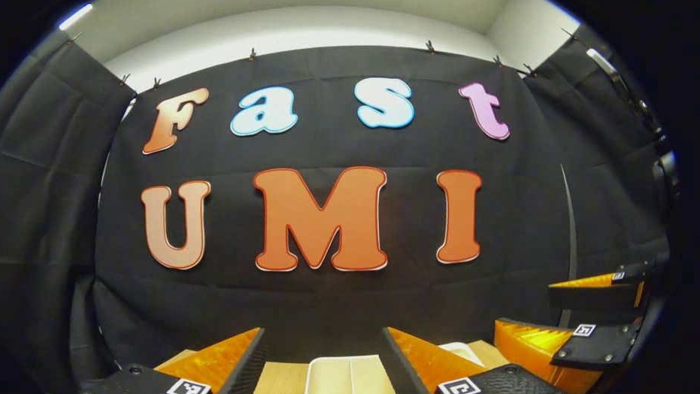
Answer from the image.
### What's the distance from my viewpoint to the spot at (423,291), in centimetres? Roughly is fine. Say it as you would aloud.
sixty-seven centimetres

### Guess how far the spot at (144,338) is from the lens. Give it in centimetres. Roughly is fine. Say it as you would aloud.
fifty-five centimetres

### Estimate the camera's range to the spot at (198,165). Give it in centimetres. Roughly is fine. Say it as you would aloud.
sixty-nine centimetres

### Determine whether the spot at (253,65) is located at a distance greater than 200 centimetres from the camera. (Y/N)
N

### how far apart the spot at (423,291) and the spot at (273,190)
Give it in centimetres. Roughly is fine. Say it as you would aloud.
fifty-seven centimetres

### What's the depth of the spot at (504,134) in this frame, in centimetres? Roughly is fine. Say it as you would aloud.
seventy-four centimetres

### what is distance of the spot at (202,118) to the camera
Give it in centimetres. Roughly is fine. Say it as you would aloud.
seventy-three centimetres

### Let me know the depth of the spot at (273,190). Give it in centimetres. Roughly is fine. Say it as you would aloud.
sixty-seven centimetres

